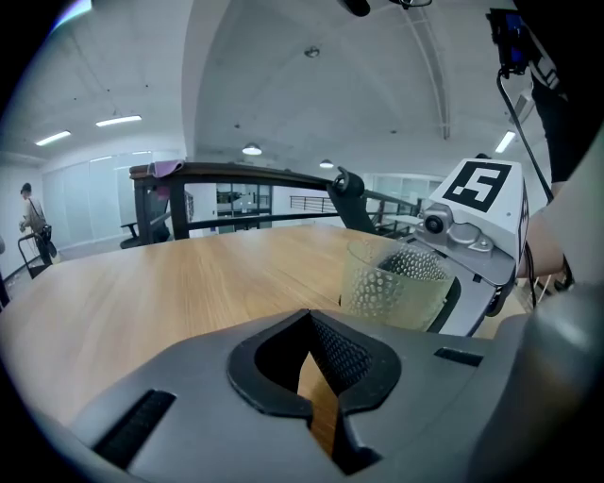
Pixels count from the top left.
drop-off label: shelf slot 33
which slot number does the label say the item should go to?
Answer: slot 33
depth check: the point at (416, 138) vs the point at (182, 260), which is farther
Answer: The point at (416, 138)
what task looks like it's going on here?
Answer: it looks like grippers are being used to handle a clear, textured cup on a table.
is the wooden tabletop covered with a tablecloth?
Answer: no, it's bare
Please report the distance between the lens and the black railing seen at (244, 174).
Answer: Around 57 centimeters
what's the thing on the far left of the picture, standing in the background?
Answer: that's a person standing in the room.
